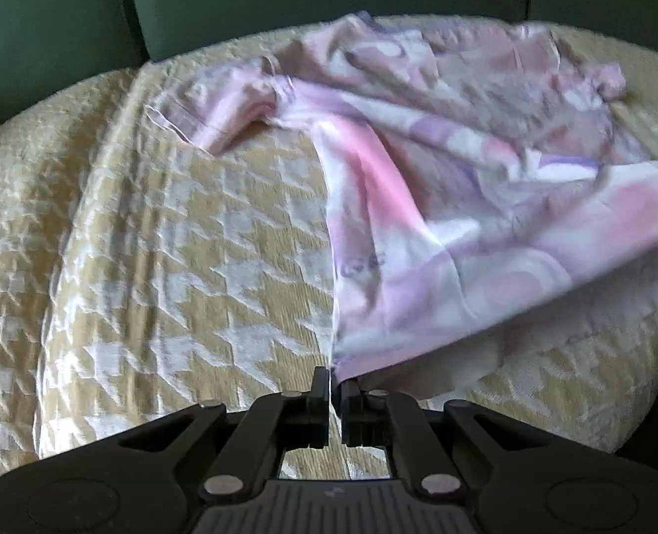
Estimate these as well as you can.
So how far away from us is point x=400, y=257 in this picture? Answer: 7.3 inches
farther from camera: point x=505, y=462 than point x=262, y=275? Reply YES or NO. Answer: NO
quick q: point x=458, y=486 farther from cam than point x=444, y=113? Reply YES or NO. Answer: NO
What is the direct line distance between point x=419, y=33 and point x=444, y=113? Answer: 7.0 inches
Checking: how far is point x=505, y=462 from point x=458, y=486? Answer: 0.5 inches
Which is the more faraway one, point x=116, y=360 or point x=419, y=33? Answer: point x=419, y=33
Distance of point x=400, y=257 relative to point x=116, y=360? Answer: 6.5 inches
